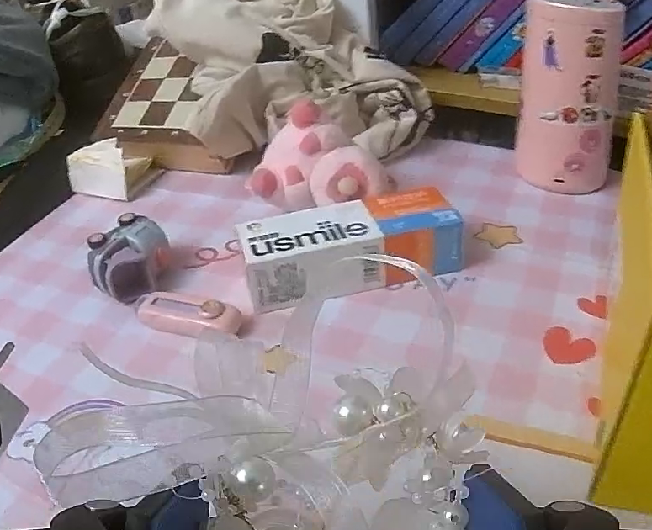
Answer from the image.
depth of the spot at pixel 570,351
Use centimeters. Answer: Around 35.7 centimeters
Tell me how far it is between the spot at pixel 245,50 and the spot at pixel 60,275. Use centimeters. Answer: Around 25.1 centimeters
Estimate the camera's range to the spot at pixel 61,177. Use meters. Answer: Around 0.575 meters
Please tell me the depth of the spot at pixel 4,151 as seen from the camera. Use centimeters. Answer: Around 57.1 centimeters
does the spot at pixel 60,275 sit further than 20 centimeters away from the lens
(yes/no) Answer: Yes
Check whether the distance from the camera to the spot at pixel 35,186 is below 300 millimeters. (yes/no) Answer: No
